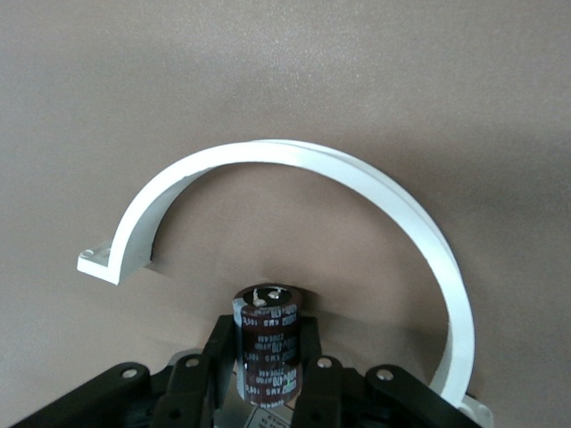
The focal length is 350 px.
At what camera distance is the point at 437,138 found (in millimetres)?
128

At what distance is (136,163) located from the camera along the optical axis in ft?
0.56

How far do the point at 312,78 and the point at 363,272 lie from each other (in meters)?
0.08

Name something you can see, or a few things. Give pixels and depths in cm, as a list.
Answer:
- capacitor (268, 343): 14.4 cm
- curved bracket (296, 157): 12.1 cm

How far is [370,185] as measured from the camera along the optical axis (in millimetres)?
117

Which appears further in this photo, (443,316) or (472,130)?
(443,316)

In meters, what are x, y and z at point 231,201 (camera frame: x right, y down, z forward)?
(-0.026, -0.008, 0.161)

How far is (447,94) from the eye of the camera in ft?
0.40

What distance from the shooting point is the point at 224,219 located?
0.17 m

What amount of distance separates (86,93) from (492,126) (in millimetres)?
179

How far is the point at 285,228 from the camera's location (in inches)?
6.16

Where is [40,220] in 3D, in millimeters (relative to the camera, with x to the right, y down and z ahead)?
(-146, 2, 202)

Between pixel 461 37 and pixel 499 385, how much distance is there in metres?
0.14

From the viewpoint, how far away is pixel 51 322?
0.737 ft

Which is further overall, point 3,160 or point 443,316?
point 3,160

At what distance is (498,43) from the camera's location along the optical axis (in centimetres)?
11.4

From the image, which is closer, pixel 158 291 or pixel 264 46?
pixel 264 46

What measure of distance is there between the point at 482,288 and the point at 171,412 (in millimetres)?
121
